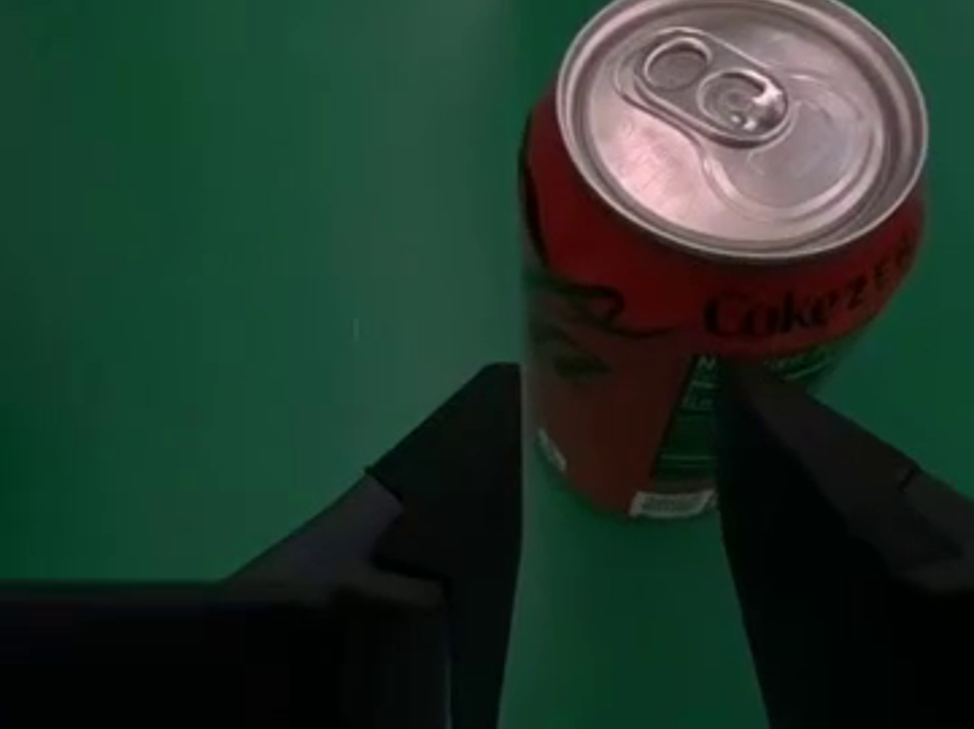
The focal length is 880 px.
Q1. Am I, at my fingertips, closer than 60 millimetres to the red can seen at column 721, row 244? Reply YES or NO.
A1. YES.

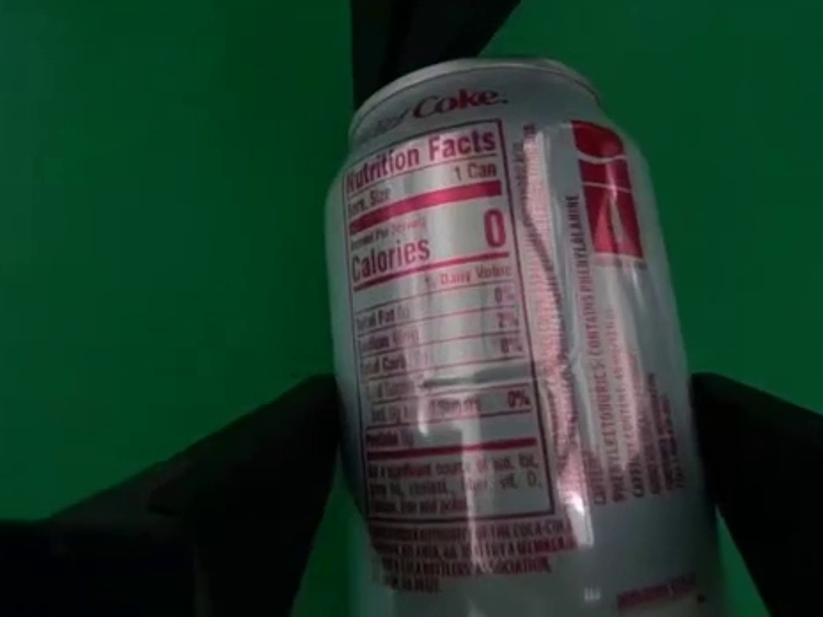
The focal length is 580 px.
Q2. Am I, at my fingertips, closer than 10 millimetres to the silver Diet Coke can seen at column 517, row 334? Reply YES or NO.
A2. NO.

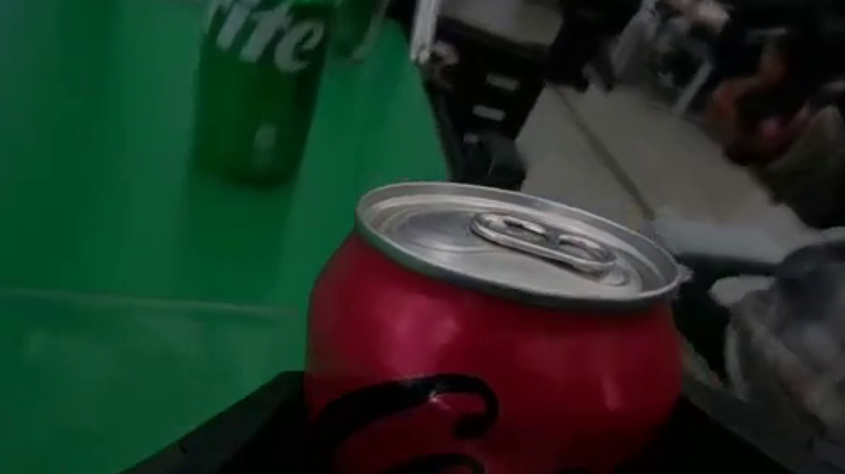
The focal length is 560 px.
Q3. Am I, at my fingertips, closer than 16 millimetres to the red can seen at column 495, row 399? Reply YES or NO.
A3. NO.

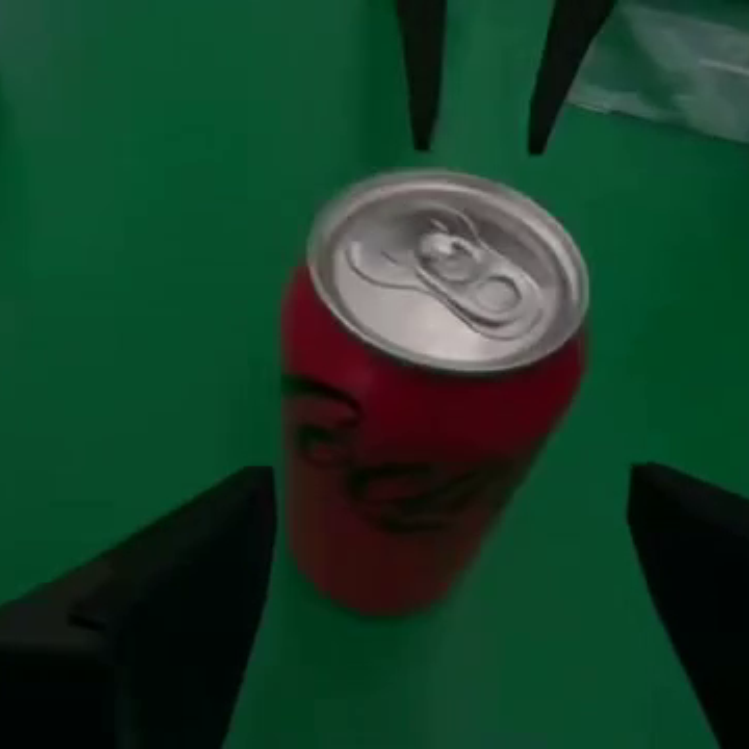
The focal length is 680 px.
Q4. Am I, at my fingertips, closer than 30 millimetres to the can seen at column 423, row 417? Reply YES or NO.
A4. YES.

